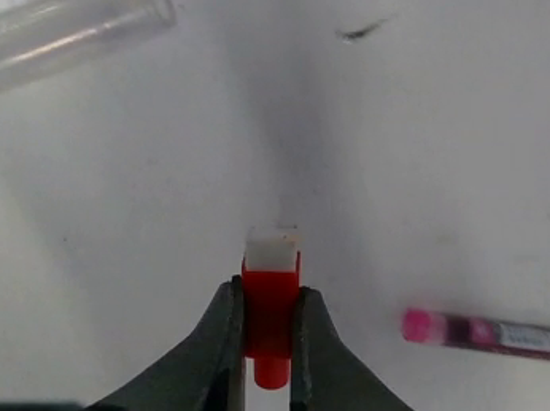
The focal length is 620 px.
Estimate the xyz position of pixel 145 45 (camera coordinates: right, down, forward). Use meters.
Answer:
(-0.029, -0.036, 0.141)

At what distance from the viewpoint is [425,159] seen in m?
0.159

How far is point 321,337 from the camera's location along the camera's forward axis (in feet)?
0.354

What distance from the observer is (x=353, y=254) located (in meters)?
0.172

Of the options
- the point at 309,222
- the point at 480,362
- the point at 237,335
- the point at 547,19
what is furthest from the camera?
the point at 480,362

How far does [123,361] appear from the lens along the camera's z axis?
186mm

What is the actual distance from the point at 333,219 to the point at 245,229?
0.077 ft

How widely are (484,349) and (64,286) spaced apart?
0.407 ft

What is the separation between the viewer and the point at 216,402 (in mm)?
83

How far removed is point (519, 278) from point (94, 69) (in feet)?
0.427

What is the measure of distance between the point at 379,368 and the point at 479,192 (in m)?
0.066

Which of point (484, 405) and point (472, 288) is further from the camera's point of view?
point (484, 405)

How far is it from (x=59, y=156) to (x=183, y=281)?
47 millimetres

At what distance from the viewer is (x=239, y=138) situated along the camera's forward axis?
0.153 metres

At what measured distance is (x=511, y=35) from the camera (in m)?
0.145

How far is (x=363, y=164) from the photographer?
0.159 meters

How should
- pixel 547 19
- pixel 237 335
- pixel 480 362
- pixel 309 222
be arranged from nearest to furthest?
pixel 237 335
pixel 547 19
pixel 309 222
pixel 480 362

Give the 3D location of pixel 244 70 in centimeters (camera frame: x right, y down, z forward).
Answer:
(-0.7, -3.1, 14.5)

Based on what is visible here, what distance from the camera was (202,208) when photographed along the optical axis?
0.162m

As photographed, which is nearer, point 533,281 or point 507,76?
point 507,76

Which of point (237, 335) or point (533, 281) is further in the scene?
point (533, 281)

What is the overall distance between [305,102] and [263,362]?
0.206 ft

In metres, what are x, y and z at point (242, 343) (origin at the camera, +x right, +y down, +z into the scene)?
(-0.006, 0.026, 0.118)
